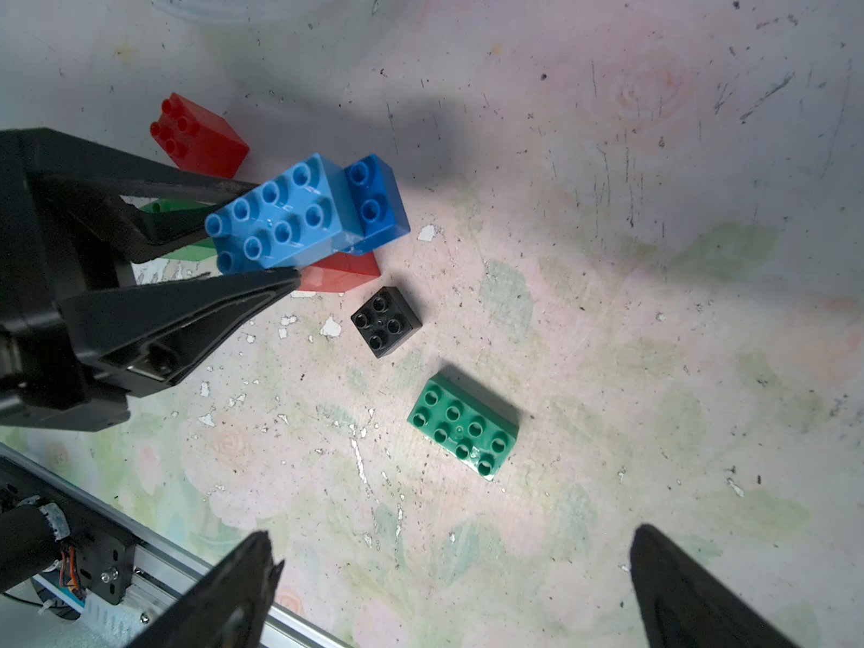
### If the robot collected items in top-down order as shown in the photo, which of the black square brick at (384, 319) or the darker blue brick at (376, 204) would be collected earlier?
the darker blue brick

### With the camera turned upside down around its lens axis, which side of the green long brick at (461, 434) would the long light blue lego brick at (279, 221) be on, left or right?
right

### Would a hand coming straight in from the left edge of the frame pass the long light blue lego brick at (279, 221)'s horizontal position before reaching the green long brick at (461, 434)'s?
yes

